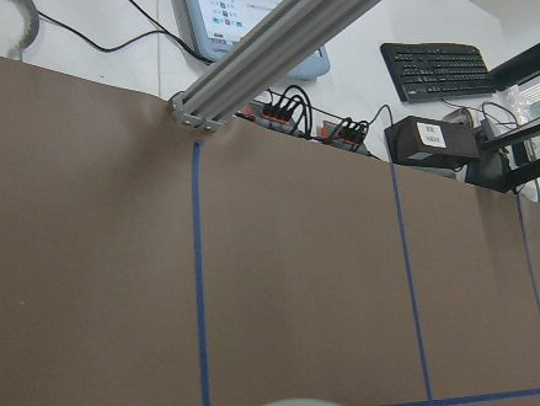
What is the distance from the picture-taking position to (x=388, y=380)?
784mm

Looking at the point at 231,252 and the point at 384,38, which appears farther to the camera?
the point at 384,38

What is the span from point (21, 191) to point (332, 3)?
0.344 metres

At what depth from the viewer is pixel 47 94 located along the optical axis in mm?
601

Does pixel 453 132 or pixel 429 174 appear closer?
pixel 429 174

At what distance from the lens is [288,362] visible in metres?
0.687

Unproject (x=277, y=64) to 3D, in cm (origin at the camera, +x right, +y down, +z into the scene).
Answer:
(0.7, -14.0, 57.9)

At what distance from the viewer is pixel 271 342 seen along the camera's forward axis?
678 mm

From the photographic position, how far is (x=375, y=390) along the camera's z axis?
761 millimetres

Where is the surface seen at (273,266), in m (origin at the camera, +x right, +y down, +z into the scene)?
(0.005, 0.079, 0.715)

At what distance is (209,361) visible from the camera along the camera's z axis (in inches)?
24.48

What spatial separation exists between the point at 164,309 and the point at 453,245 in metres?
0.544

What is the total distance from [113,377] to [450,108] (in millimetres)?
991

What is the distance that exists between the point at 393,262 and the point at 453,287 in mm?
127

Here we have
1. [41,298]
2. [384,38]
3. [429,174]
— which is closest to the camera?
[41,298]

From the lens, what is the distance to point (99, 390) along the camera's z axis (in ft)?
1.773

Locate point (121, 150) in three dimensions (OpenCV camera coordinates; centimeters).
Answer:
(-16.6, -5.8, 63.6)

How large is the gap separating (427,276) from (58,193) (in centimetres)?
56.4

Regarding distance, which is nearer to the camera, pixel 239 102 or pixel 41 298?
pixel 41 298

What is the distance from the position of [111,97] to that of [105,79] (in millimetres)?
122

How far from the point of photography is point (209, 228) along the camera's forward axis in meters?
0.674

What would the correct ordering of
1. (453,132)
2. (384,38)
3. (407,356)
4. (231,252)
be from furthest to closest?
(384,38) → (453,132) → (407,356) → (231,252)

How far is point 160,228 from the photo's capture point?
0.636 meters
